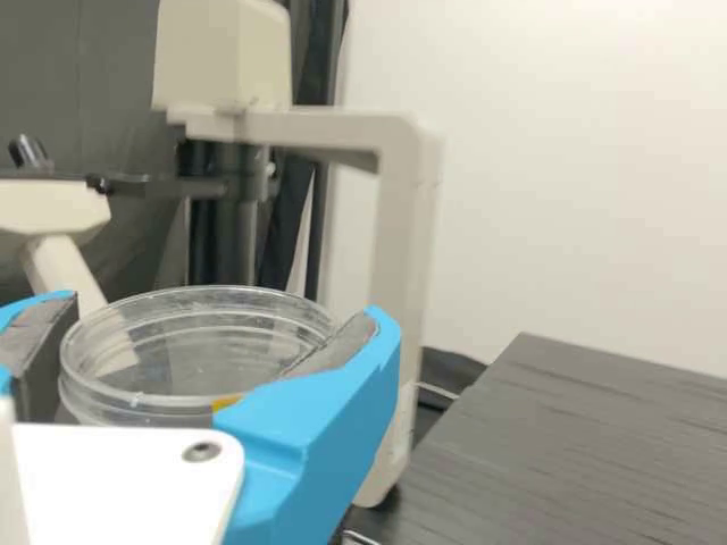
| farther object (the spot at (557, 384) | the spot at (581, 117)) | The spot at (581, 117). |
